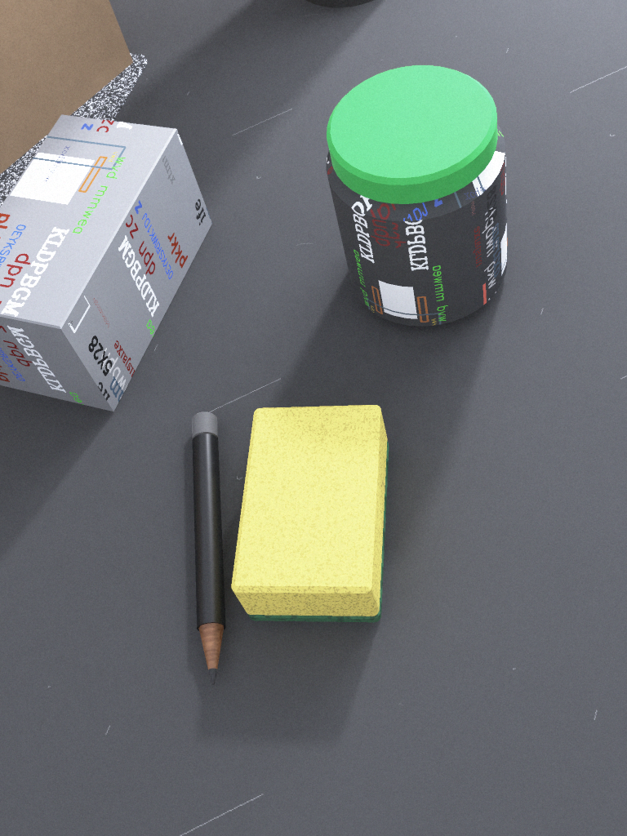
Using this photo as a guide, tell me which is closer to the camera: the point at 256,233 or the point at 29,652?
the point at 29,652

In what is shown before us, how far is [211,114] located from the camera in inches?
23.78

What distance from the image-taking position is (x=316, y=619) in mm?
416

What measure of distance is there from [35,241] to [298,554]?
0.655 ft

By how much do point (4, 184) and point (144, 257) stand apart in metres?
0.162

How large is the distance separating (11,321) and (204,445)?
10.3cm

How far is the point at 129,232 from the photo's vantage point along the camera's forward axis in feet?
1.560

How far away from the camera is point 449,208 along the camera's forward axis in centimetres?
42.1

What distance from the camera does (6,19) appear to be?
56.0 cm

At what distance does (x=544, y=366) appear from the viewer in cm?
46.7

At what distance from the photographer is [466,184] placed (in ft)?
1.371

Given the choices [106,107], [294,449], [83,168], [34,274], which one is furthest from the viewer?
[106,107]

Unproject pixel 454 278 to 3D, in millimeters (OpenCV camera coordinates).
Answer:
(64, -64, 457)

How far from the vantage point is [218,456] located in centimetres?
46.5

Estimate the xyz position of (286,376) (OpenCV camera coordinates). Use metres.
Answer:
(-0.013, -0.020, 0.490)

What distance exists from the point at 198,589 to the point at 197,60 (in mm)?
366

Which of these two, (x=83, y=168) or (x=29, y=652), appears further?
(x=83, y=168)
